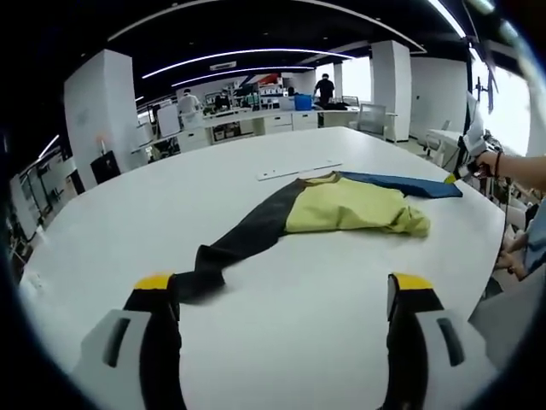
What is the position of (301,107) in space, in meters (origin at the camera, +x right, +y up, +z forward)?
(0.300, 1.381, 2.384)

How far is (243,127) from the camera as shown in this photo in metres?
4.248

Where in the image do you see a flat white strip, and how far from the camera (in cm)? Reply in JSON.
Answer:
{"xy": [299, 170], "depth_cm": 58.2}

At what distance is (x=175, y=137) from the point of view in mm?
2024

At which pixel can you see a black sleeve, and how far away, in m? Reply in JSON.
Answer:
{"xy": [243, 240], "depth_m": 0.308}

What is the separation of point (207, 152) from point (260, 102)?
14.758ft

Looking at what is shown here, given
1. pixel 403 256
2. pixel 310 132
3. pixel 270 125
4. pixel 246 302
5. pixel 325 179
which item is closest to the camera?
pixel 246 302

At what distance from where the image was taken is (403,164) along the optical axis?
1.871ft

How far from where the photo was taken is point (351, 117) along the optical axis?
9.380ft

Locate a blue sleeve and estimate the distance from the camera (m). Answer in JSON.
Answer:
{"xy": [410, 184], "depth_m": 0.431}

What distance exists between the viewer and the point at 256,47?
11.577ft

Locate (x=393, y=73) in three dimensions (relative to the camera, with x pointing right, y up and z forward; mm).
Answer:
(2540, 2892, 2682)

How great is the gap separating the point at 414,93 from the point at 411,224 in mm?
5072

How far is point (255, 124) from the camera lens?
263.3 cm

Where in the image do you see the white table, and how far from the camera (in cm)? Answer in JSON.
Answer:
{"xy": [128, 222], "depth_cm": 40.9}

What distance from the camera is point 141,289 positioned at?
68 millimetres

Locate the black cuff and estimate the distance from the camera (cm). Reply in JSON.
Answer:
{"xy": [194, 280], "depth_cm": 21.9}

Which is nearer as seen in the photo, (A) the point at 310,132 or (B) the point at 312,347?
(B) the point at 312,347

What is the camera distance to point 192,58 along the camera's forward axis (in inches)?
125.15

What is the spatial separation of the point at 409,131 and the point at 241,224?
525.0 centimetres

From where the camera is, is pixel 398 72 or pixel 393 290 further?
pixel 398 72

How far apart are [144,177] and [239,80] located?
5.921 metres
